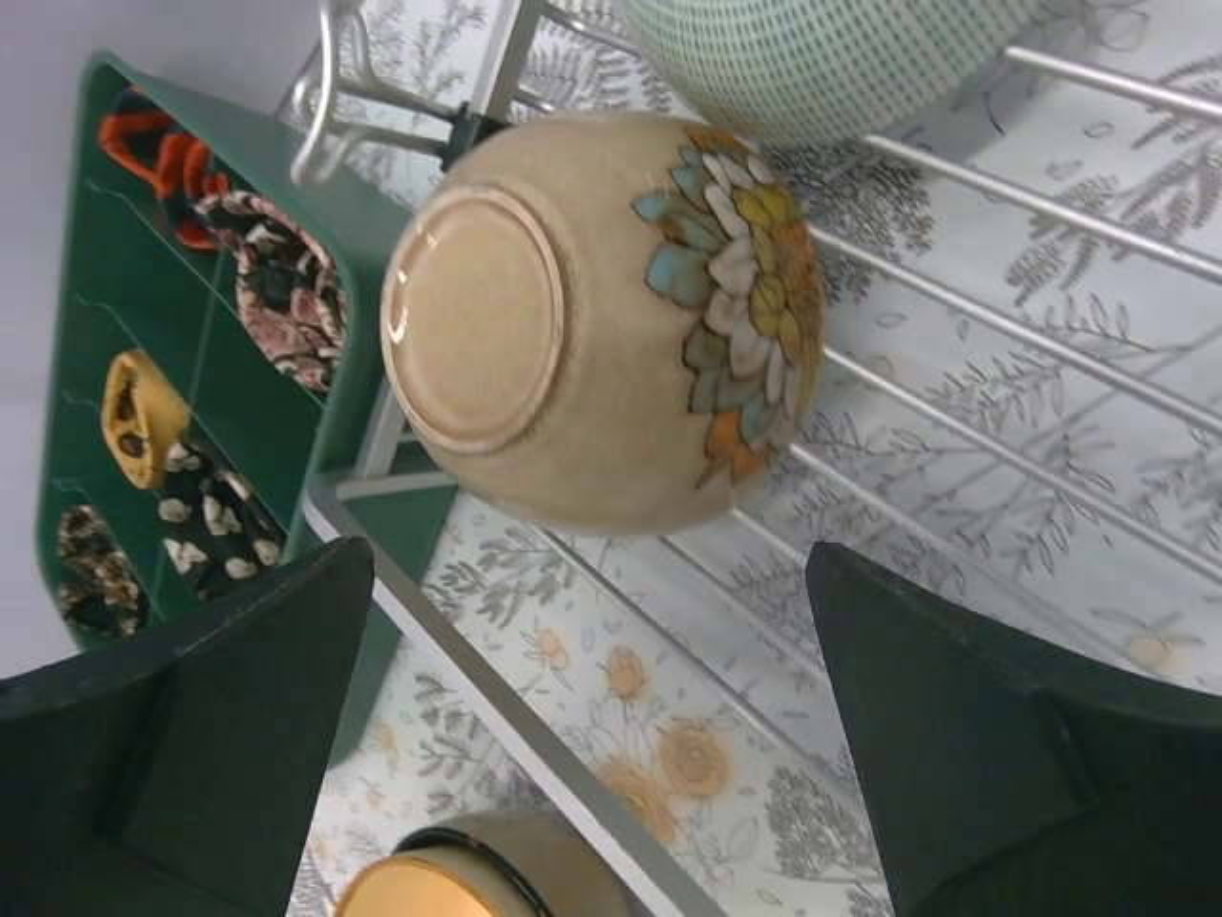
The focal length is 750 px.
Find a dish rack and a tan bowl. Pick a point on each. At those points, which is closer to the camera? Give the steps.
Dish rack: pixel (634, 854), depth ≈ 16.8 cm
Tan bowl: pixel (604, 287), depth ≈ 14.6 cm
Compare the depths: 14.6 < 16.8
Answer: tan bowl
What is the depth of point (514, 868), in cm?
24.8
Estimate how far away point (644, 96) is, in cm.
25.2
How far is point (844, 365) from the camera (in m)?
0.217
